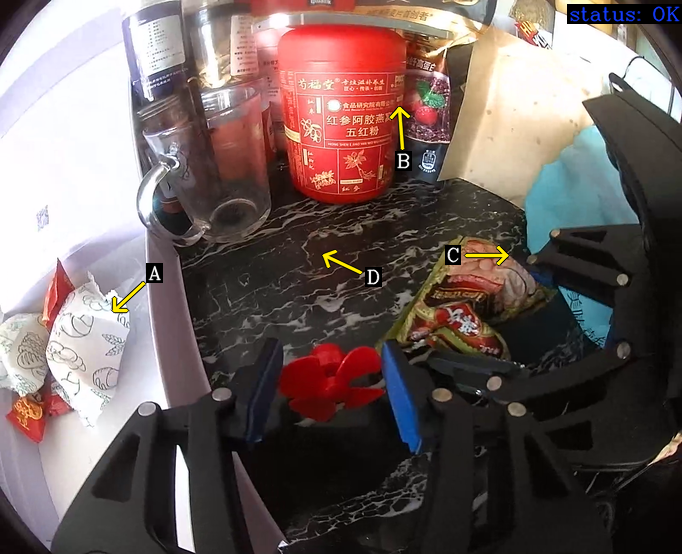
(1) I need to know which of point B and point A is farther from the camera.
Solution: point B
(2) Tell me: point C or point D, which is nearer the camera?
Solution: point C
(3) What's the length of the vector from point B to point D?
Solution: 0.13 meters
